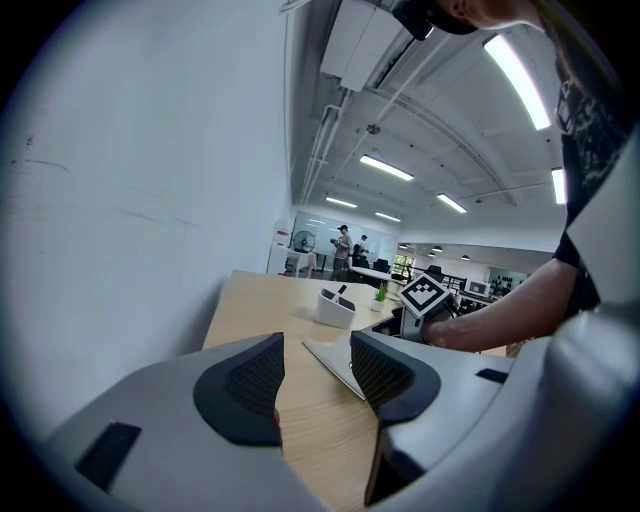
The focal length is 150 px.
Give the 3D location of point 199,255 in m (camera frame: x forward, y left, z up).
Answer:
(0.499, 0.465, 0.013)

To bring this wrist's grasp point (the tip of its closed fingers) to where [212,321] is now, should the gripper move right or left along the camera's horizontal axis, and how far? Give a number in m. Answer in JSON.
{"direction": "left", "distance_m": 0.269}

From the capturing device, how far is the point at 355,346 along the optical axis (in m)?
0.093

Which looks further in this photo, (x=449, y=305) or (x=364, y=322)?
(x=364, y=322)

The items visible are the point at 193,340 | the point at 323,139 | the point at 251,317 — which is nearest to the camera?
the point at 251,317

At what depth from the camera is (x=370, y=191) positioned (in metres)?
5.245

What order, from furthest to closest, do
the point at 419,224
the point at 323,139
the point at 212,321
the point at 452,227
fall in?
the point at 419,224
the point at 452,227
the point at 323,139
the point at 212,321

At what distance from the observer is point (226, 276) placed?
82.6 centimetres

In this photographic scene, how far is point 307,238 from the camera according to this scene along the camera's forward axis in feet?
16.770

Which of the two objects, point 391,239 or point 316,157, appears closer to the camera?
point 316,157

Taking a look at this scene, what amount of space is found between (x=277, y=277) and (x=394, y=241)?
528.3 cm

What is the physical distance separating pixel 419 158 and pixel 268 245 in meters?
3.995

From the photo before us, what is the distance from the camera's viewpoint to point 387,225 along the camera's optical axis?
543.9cm

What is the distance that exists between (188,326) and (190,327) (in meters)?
0.021

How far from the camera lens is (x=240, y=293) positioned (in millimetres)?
521

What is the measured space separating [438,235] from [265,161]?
5524 millimetres

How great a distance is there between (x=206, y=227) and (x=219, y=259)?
22.9cm

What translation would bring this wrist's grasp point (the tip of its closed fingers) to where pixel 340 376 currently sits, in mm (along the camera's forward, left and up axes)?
(125, -31, -163)

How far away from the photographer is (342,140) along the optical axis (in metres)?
3.066

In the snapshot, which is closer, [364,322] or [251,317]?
[251,317]

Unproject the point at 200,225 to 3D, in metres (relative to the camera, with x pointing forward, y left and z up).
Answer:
(0.471, 0.440, 0.124)

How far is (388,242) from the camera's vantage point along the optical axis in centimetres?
517.8

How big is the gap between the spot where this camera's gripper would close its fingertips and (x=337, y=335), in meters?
0.321

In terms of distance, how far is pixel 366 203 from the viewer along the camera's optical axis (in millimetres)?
5275

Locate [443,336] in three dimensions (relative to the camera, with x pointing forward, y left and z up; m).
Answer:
(0.166, -0.178, -0.112)

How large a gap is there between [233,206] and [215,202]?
0.203 m

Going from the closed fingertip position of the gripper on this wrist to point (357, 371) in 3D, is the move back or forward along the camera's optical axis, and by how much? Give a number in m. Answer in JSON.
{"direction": "back", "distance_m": 0.023}
